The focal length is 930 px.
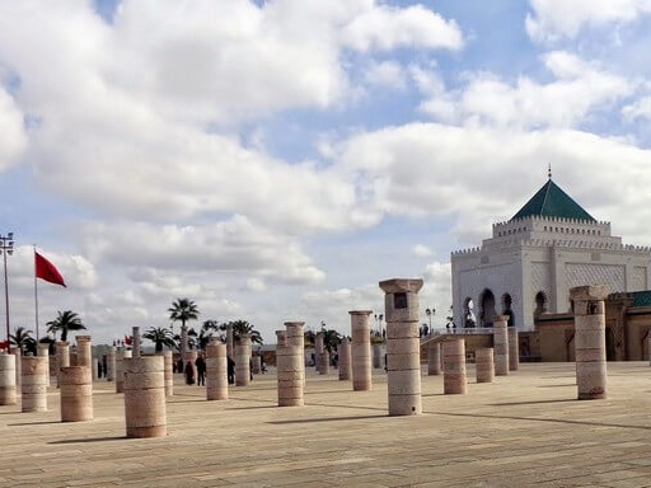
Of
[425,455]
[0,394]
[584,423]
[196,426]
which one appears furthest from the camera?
[0,394]

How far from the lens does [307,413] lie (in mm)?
14596

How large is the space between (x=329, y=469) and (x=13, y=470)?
2.87m

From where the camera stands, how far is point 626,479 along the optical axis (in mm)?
6345

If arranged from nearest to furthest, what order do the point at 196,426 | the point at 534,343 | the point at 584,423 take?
the point at 584,423
the point at 196,426
the point at 534,343

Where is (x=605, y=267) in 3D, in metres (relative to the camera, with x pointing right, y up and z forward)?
(18.98, -1.60, 62.06)

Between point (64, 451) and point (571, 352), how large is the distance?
40746mm

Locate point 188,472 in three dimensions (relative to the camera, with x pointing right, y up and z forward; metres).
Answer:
(-1.11, -1.86, 7.69)

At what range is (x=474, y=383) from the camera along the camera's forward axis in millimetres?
24252

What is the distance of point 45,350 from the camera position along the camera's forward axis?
75.9 ft

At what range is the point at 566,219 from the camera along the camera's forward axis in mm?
62280

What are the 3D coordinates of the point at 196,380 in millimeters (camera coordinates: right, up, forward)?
(-4528, -4821, 33312)

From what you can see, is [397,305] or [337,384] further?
[337,384]

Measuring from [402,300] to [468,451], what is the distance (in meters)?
5.38

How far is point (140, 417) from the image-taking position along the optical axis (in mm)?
11063

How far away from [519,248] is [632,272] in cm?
1015

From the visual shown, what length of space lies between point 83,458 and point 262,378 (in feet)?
91.8

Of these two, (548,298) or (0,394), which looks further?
(548,298)

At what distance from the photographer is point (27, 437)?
11.9 meters

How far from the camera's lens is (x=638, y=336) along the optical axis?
4471 cm

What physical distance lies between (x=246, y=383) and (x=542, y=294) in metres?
35.0

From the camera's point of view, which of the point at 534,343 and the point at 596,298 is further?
the point at 534,343

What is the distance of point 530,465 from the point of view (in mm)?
7189
